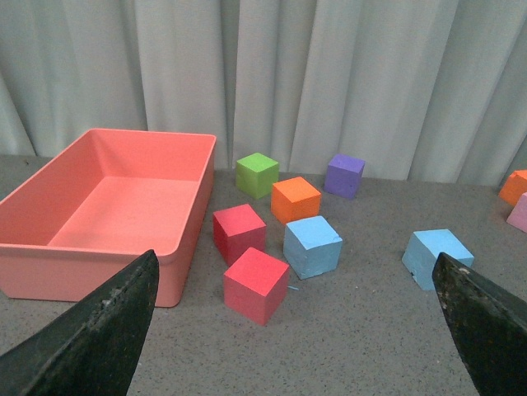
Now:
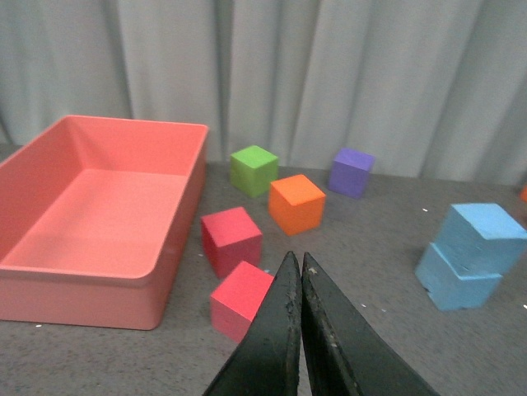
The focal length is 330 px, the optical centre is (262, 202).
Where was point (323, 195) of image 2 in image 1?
[319, 194]
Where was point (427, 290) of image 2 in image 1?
[412, 274]
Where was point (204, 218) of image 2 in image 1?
[215, 213]
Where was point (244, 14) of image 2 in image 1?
[247, 38]
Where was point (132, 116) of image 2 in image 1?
[148, 129]
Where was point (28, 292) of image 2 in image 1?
[72, 272]
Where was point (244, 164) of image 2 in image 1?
[249, 169]
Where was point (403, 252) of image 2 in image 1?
[392, 243]
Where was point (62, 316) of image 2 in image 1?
hidden
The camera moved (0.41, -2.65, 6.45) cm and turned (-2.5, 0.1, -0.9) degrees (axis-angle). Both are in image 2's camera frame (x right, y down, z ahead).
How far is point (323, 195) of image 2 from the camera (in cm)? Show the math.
Same point in image 1: (319, 194)
Lens distortion: small
With the camera's turn undone = (319, 194) rotated by (2.5, -0.1, 0.9) degrees = (319, 180)
Shift in y = 180 − 195 = -15 px
Pixels from centre = 180 − 202 = -22 px
Depth = (focal length × move down − pixels from centre × move ahead) ÷ shift = (330 × (-2.65) − (-22) × 6.45) ÷ (-15) = (-874.5 − (-141.9)) ÷ (-15) = -732.6 ÷ (-15) = 48.8 cm
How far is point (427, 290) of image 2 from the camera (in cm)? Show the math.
Same point in image 1: (412, 274)
Lens distortion: small
With the camera's turn undone = (412, 274) rotated by (2.5, -0.1, 0.9) degrees = (409, 261)
Shift in y = 261 − 290 = -29 px
Pixels from centre = 261 − 202 = 59 px
Depth = (focal length × move down − pixels from centre × move ahead) ÷ shift = (330 × (-2.65) − 59 × 6.45) ÷ (-29) = (-874.5 − 380.55) ÷ (-29) = -1255.05 ÷ (-29) = 43.3 cm
